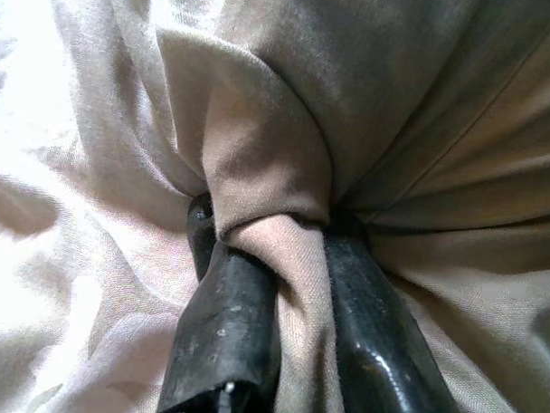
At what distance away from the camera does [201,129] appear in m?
0.063

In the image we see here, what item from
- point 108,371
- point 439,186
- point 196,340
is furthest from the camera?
point 108,371

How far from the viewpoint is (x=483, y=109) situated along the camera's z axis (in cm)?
6.4

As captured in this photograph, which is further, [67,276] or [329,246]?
[67,276]

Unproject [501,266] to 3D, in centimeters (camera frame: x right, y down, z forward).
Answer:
(5.0, 1.3, 7.8)

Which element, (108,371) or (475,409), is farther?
(108,371)

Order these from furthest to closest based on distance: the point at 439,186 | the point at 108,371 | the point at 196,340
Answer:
the point at 108,371, the point at 439,186, the point at 196,340

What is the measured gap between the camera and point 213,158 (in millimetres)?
61

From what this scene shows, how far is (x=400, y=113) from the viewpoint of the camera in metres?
0.064

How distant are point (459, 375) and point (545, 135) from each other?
51mm

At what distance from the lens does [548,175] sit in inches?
2.66

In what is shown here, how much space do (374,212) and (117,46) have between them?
7.0 centimetres

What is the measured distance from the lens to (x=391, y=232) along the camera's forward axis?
0.086 m

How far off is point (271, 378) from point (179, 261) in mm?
58

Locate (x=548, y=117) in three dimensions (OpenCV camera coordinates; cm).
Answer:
(4.7, -1.5, 6.1)

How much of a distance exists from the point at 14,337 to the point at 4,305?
11 mm

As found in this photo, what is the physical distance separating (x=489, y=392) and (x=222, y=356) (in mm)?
61

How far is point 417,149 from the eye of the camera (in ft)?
0.233

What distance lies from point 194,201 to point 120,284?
0.120 ft

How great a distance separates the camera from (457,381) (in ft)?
0.247

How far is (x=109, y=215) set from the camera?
4.12 inches

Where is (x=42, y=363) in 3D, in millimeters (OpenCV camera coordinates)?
(-68, 46, 104)

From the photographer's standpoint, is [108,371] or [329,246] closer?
[329,246]
